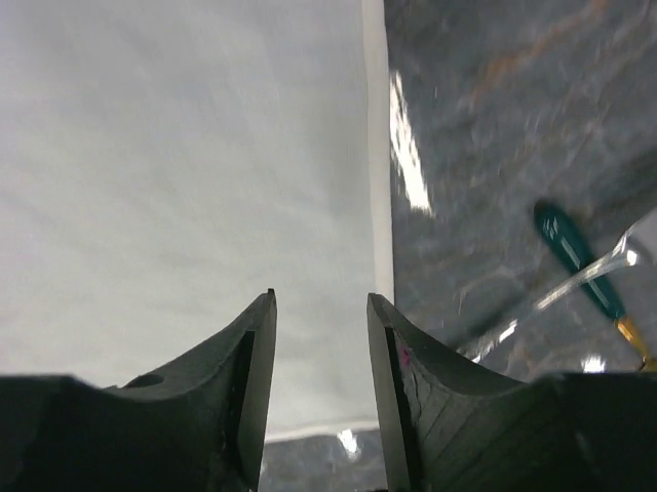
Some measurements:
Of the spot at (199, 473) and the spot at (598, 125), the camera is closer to the spot at (199, 473).
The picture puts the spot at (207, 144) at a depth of 190 mm.
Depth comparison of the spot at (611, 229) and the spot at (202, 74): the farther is the spot at (611, 229).
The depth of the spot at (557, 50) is 168 mm.
